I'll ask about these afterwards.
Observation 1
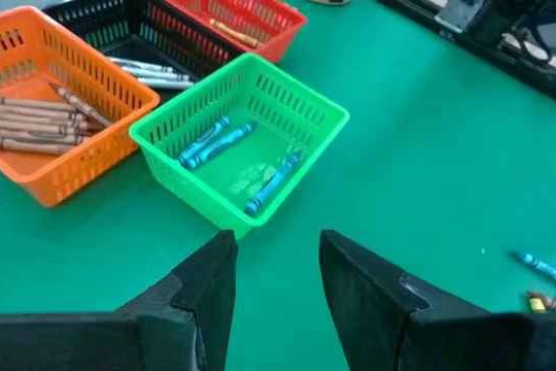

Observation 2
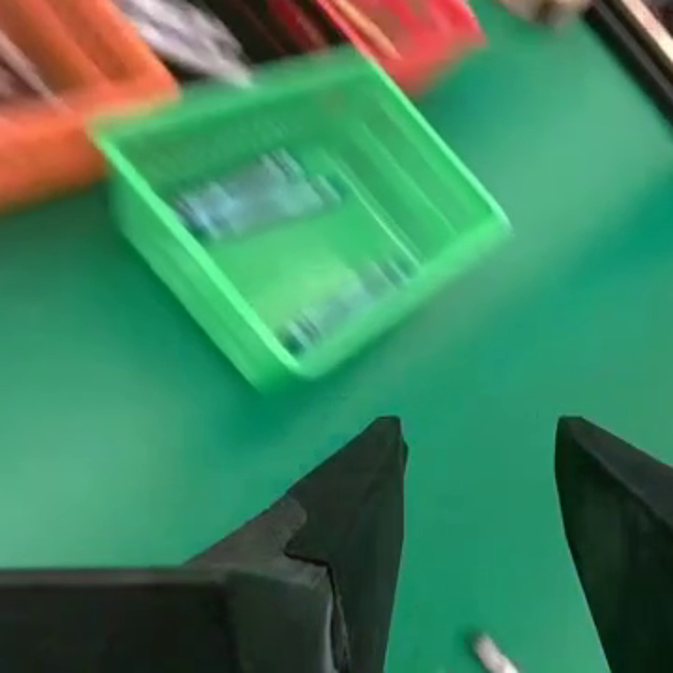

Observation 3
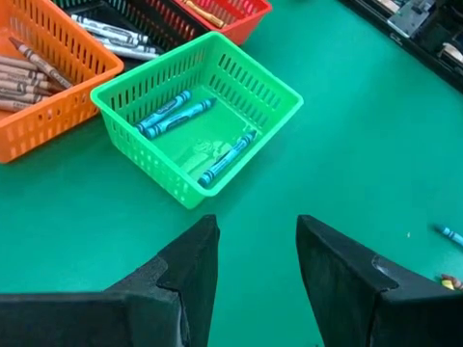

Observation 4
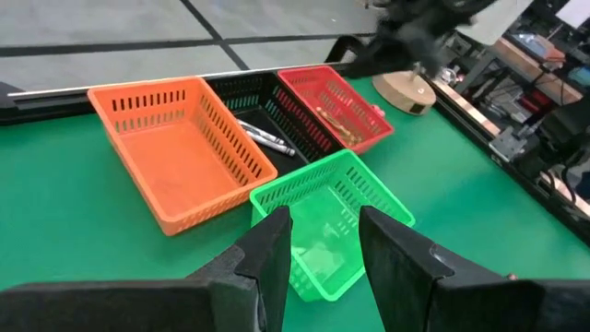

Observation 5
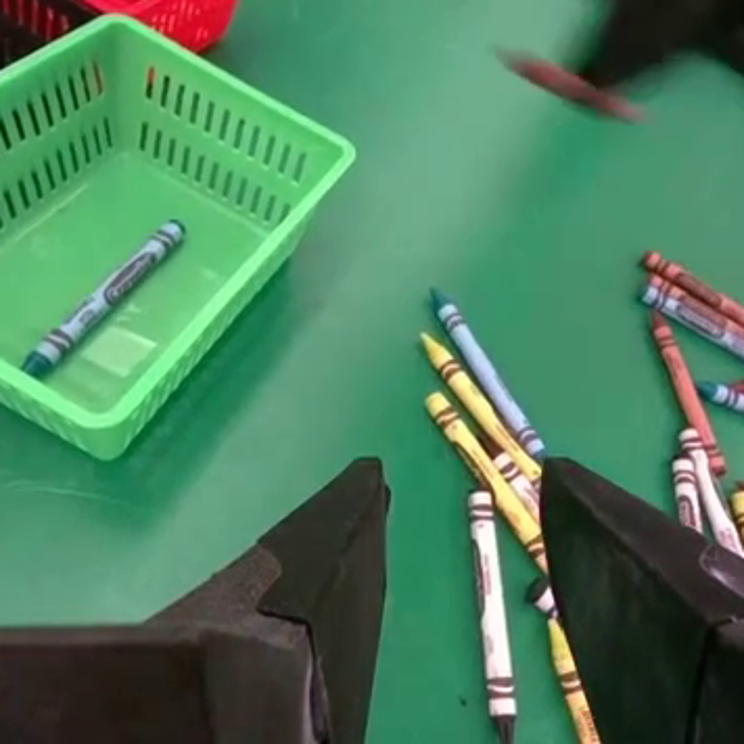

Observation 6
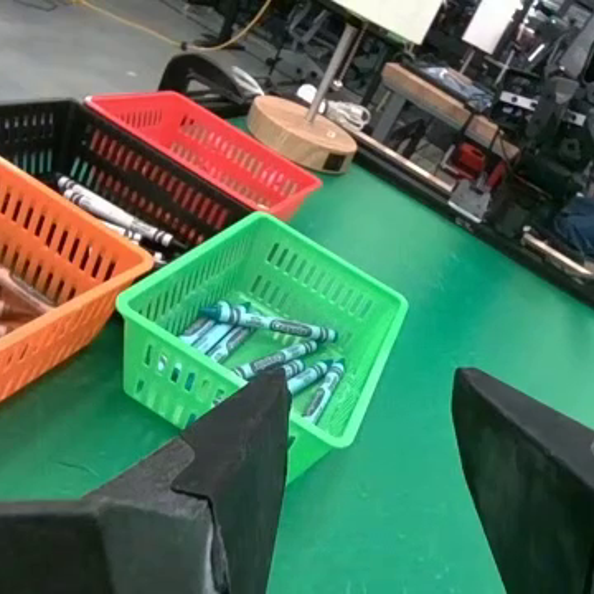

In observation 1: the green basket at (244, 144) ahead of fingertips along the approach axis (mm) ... 217
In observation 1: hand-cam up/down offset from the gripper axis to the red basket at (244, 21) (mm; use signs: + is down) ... -112
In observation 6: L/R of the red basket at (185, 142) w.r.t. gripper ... left
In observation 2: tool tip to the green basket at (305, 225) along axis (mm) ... 211
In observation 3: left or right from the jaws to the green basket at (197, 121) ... left
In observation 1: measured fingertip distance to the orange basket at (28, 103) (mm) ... 266
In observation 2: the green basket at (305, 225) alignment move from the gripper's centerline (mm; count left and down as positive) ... 70, -7
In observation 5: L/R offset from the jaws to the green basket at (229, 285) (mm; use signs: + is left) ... 64
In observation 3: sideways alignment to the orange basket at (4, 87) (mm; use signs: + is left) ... 187
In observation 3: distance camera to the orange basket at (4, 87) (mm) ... 244
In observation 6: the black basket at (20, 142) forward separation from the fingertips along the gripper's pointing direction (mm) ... 258
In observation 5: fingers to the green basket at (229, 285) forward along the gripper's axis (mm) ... 111
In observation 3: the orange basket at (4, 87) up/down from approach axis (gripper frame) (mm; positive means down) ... -39
